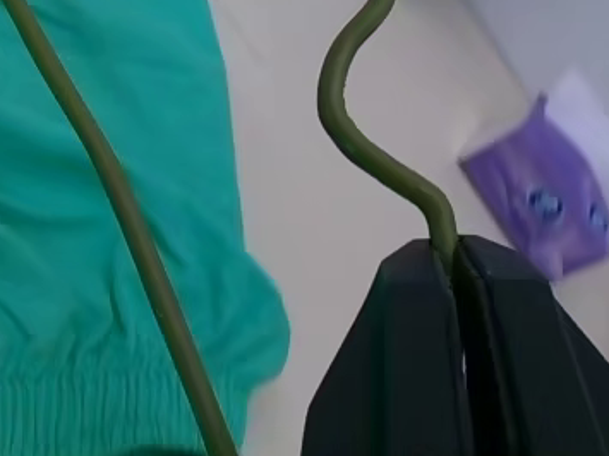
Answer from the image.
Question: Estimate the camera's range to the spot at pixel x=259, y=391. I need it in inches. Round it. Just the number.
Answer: 11

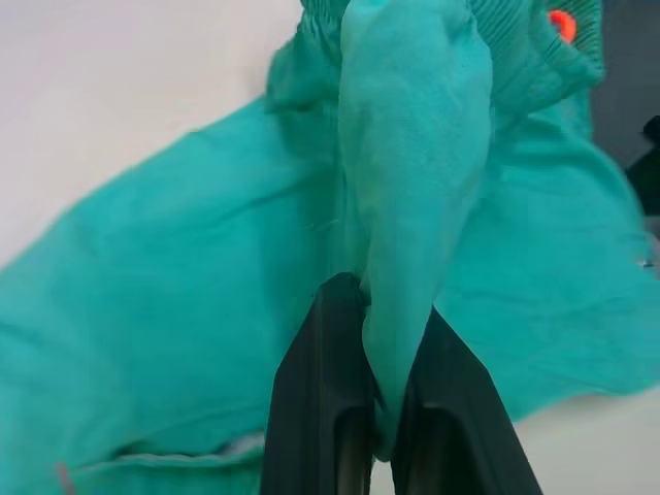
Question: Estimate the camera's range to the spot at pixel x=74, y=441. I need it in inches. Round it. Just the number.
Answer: 5

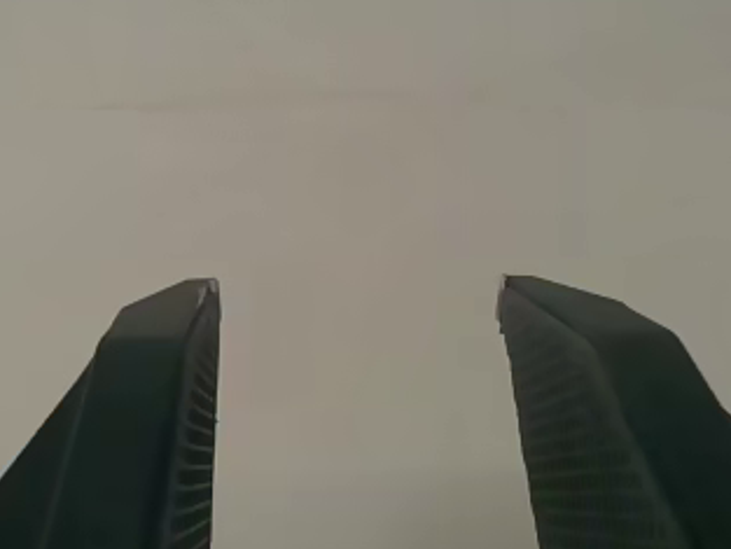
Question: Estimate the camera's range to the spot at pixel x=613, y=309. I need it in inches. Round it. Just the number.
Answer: 3

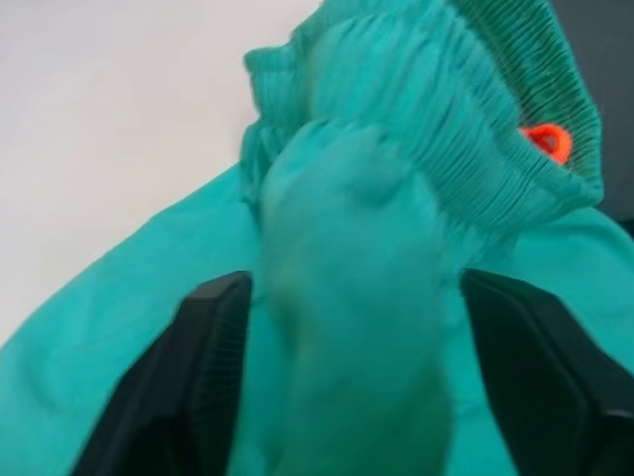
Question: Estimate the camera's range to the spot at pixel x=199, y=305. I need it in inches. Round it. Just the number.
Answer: 3

